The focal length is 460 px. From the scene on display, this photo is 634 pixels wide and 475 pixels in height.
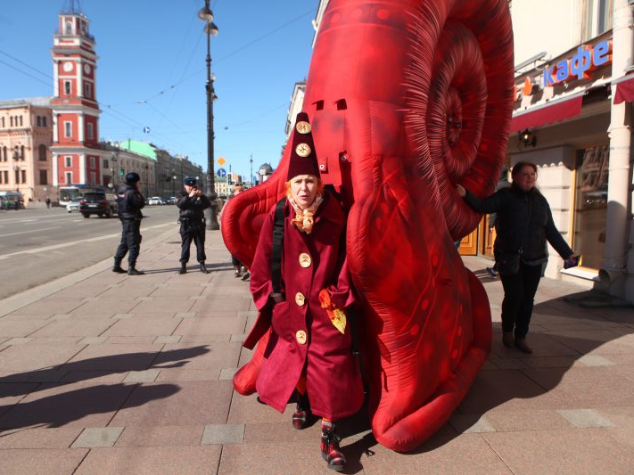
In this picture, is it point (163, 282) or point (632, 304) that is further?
point (163, 282)

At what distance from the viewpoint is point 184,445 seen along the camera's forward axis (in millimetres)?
2713

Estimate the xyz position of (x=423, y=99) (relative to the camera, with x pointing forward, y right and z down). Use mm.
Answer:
(2990, 690, -900)

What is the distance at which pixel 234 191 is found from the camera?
9983 mm

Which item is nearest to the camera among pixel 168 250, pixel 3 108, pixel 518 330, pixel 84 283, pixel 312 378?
pixel 312 378

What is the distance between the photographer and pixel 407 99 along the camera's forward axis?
2.88m

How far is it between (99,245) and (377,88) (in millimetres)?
13266

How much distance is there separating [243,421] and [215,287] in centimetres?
467

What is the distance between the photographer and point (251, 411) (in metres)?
3.16

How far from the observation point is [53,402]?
324 centimetres

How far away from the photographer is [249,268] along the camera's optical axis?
2.95 metres

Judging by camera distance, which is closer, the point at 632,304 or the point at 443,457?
the point at 443,457

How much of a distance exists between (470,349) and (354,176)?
1.76 metres

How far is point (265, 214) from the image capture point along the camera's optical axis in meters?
3.02

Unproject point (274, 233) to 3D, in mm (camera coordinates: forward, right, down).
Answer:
(2656, -251, -21)

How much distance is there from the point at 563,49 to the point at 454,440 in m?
7.75

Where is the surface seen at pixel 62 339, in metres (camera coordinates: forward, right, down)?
(4.66, -2.64, 1.06)

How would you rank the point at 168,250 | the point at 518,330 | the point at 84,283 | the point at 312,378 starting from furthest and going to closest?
the point at 168,250, the point at 84,283, the point at 518,330, the point at 312,378

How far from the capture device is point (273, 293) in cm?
267

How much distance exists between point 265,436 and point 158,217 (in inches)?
1281

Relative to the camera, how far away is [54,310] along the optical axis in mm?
5838

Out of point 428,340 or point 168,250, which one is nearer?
point 428,340

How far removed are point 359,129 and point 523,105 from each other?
24.7ft
